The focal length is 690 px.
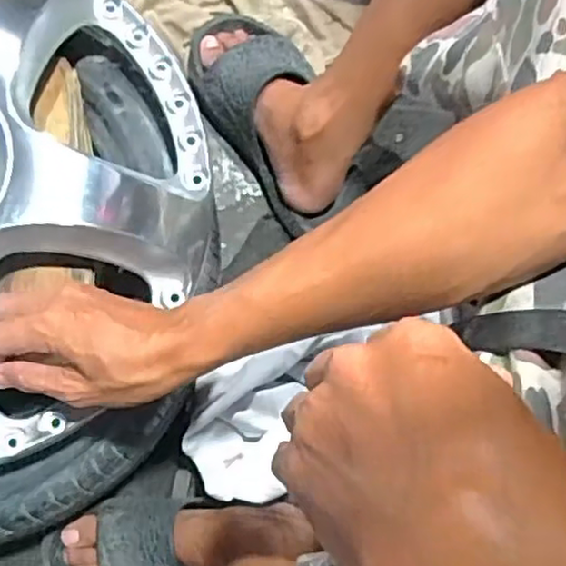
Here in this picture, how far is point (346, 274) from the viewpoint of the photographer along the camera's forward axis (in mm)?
385

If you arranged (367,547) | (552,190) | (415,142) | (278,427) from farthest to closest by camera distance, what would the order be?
(415,142), (278,427), (552,190), (367,547)

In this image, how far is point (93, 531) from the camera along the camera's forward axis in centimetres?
59.2

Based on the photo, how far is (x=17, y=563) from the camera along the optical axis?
597 millimetres

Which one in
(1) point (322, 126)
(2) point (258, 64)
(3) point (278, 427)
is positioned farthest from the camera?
(2) point (258, 64)

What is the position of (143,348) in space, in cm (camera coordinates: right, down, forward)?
(-8.8, 4.1, 42.2)

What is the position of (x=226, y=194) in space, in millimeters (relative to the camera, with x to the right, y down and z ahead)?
(-66, -93, 788)

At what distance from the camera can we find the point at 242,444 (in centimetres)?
62.9

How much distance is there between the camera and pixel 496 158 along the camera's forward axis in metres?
0.356

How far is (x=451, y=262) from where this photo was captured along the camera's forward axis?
0.371 m

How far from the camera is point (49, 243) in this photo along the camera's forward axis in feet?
1.592

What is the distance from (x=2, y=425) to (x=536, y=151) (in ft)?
1.201

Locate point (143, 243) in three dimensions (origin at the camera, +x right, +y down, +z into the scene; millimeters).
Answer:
(-103, -27, 503)

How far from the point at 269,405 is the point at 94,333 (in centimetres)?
22.6

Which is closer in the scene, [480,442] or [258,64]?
[480,442]

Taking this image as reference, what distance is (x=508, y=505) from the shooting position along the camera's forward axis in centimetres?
16.7

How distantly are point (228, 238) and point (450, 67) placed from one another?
311mm

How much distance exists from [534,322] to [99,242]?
291 millimetres

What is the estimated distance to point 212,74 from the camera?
2.515ft

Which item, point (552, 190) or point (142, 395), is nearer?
point (552, 190)

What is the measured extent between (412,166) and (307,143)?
318 millimetres

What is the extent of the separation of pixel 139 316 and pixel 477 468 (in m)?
0.293

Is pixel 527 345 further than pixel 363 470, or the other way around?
pixel 527 345
